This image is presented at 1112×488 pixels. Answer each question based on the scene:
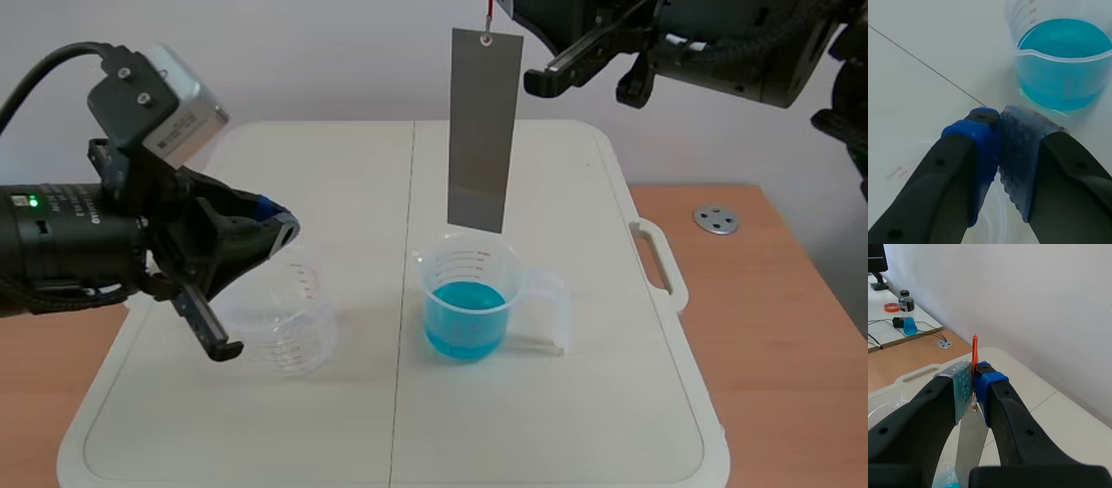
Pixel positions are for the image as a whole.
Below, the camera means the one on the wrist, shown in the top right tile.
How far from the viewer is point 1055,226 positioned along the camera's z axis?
9.9 centimetres

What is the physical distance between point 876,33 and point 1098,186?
13.37 inches

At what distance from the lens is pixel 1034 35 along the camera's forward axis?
31.7 cm

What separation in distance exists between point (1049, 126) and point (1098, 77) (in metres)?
0.18

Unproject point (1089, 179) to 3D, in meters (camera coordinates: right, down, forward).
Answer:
(0.022, 0.013, 0.088)

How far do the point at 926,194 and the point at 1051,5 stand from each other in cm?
26.0

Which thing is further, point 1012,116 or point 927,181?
point 1012,116

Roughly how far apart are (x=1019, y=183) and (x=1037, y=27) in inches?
8.78

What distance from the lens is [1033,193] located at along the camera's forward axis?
112 millimetres

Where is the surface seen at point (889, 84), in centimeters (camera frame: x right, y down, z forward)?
(-9.4, -3.6, 34.8)

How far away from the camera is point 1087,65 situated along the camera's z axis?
25.7cm

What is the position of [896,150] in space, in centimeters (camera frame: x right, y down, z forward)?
(-8.0, 2.4, 31.9)

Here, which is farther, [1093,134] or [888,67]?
[888,67]

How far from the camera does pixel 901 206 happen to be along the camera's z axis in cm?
7.7

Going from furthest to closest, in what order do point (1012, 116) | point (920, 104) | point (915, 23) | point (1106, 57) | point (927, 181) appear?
point (915, 23), point (920, 104), point (1106, 57), point (1012, 116), point (927, 181)

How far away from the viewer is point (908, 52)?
36.1 centimetres

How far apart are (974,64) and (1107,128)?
5.04 inches

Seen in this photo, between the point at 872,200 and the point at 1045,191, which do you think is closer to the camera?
the point at 1045,191

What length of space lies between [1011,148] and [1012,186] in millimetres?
14

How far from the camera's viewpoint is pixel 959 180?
0.306 ft

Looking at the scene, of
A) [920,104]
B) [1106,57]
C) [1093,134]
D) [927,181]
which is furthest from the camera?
[920,104]

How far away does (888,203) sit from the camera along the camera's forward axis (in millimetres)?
301

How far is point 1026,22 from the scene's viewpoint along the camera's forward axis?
0.31 metres
